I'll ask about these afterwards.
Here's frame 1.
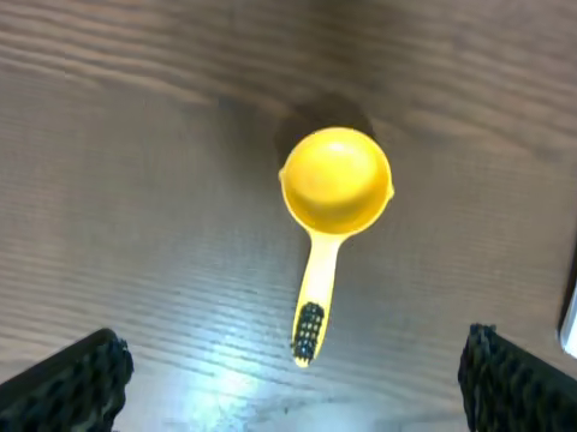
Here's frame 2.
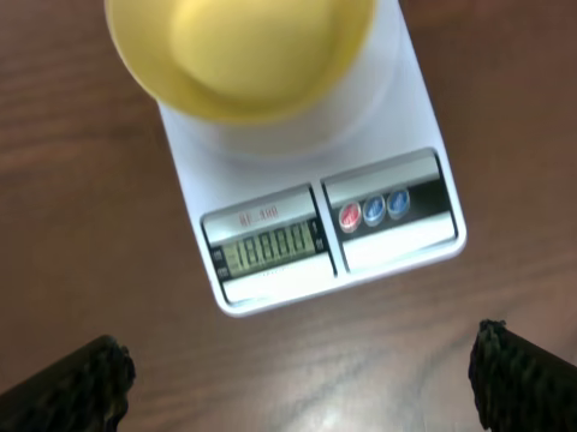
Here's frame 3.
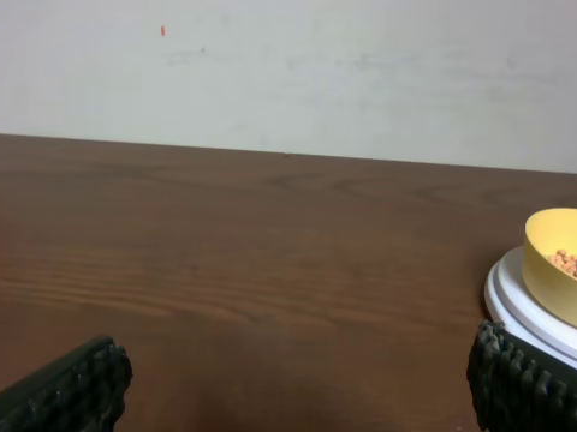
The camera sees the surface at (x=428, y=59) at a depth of 53 centimetres.
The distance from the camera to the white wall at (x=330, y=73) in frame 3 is 55 centimetres.
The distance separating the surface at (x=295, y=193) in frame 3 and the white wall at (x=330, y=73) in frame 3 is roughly 19 centimetres.
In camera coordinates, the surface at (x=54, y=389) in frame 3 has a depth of 7 centimetres.
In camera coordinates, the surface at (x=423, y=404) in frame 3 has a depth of 26 centimetres.
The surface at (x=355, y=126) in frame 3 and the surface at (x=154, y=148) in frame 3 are 31 centimetres apart.
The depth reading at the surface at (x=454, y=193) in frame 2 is 22 centimetres.
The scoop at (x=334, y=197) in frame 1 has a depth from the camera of 26 centimetres.
